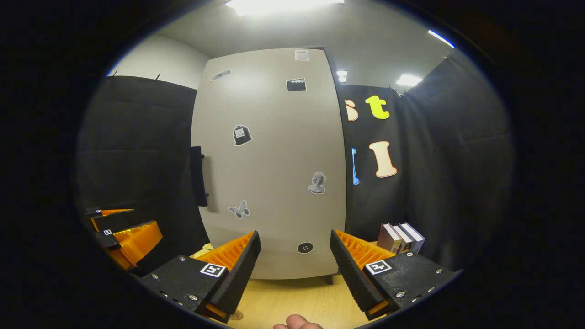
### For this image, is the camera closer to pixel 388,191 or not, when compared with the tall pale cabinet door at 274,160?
No

